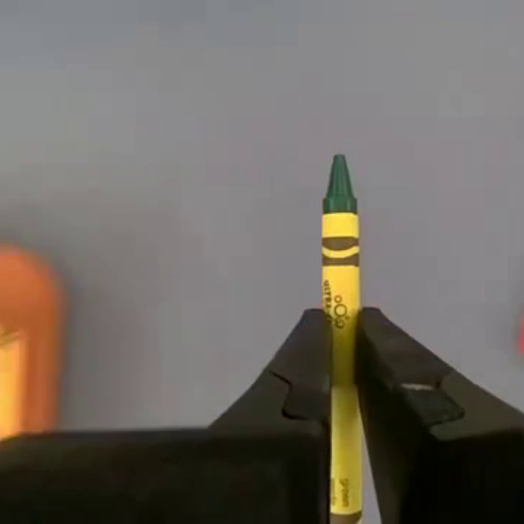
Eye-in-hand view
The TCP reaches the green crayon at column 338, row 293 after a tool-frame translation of 2 mm to the left, 13 mm up and 3 mm back.
